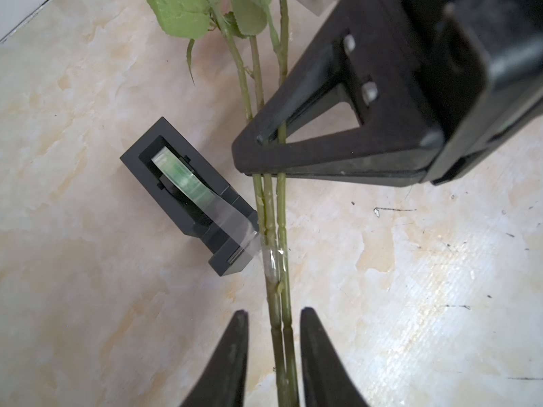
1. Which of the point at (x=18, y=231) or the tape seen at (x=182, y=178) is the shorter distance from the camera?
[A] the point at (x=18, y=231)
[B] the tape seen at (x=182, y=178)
B
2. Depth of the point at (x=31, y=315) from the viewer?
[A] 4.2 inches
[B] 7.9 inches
B
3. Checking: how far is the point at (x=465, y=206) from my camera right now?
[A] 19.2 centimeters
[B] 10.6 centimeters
A
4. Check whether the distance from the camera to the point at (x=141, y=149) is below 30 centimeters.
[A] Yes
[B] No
A
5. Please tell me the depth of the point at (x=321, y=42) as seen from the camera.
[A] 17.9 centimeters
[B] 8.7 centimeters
B
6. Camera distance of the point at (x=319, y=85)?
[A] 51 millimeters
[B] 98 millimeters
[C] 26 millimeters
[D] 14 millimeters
B
